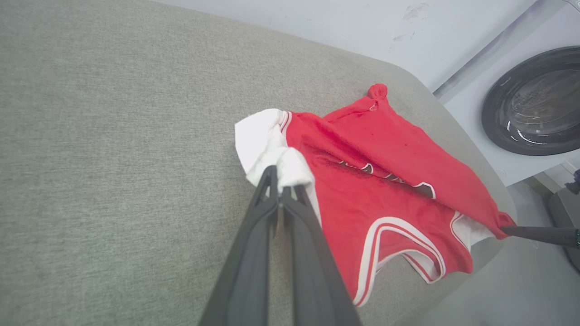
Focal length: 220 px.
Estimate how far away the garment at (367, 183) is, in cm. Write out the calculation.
Physical span ≈ 25.9 cm
Opposite edges: (307, 112), (445, 275)
Span in pixels = √((445 − 307)² + (275 − 112)²) = 214 px
Depth = focal length × physical span / span in pixels = 220 × 25.9 / 214 = 26.6 cm
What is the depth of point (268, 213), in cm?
7.5
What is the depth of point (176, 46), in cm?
27.2
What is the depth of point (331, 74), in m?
0.395
